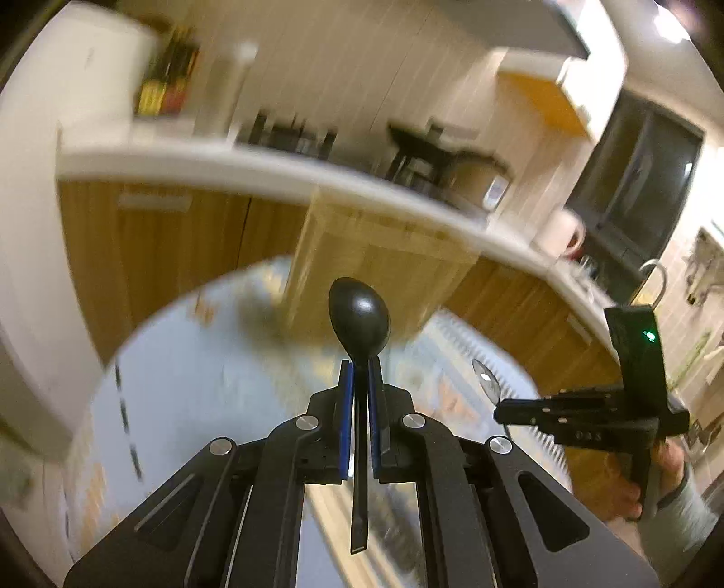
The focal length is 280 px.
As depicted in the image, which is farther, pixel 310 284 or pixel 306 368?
pixel 306 368

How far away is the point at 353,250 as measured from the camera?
22.2 cm

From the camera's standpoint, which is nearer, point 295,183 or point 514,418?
point 514,418

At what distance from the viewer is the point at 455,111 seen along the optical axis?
37.66 inches

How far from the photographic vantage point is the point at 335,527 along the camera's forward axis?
16.0cm

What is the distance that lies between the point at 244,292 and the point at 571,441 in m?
0.348

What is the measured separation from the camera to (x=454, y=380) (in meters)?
0.342

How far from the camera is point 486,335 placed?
1.100 m

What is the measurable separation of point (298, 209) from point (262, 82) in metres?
0.645

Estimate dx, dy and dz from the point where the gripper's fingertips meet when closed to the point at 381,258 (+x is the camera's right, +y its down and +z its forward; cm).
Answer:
(1.7, -7.1, 10.6)

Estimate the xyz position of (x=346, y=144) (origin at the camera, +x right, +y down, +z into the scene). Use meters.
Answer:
(-0.057, -0.594, 0.941)

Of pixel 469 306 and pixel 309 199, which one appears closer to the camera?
pixel 309 199

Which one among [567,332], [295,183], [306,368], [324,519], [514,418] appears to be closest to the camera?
[324,519]

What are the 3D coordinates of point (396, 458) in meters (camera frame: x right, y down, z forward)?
(0.010, 0.045, 0.069)

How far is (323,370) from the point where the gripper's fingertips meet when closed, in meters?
0.156

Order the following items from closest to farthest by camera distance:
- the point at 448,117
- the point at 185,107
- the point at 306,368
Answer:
1. the point at 306,368
2. the point at 185,107
3. the point at 448,117

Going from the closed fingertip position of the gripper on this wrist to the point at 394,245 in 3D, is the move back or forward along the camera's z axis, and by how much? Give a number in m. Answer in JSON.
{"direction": "forward", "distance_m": 0.099}

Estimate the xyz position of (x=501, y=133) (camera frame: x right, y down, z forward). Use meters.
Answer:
(0.703, -0.840, 1.086)

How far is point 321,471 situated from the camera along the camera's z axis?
65 mm

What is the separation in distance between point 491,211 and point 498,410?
1.065 meters

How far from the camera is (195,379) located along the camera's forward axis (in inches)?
8.17

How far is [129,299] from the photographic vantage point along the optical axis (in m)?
0.433

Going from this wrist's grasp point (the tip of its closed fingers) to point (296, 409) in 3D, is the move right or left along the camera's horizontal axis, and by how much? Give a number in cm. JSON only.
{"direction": "left", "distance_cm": 5.8}

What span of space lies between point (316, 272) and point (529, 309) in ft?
3.405

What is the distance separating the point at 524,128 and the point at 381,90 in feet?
2.789

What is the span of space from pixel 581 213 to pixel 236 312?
6.177ft

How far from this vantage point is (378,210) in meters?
0.283
